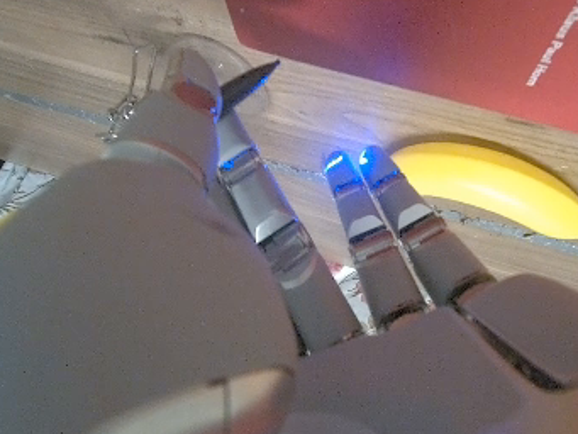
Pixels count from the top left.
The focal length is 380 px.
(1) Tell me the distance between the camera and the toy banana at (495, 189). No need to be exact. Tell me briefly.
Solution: I'd estimate 0.23 meters.
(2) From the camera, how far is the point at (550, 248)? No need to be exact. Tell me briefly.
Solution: Maybe 0.32 meters.
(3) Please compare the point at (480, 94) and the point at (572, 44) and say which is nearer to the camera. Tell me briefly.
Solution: Looks like the point at (572, 44).
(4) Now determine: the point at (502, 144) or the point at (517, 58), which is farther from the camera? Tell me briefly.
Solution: That would be the point at (502, 144).
